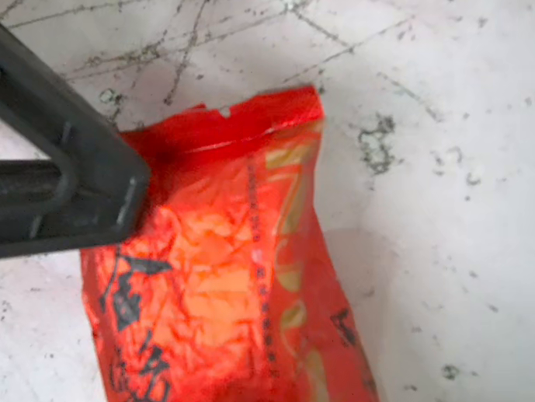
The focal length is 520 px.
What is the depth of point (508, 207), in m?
0.11
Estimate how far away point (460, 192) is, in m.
0.11
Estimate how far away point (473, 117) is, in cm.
11.5
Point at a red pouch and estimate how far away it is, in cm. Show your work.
Pixel: (215, 305)
Edges: (105, 387), (358, 339)
Apparent span = sqrt((358 - 105)**2 + (387 - 339)**2) = 258 px
Physical span ~ 5.1 cm
Distance from the camera = focal length * physical span / apparent span = 520 * 5.1 / 258 = 10.3 cm
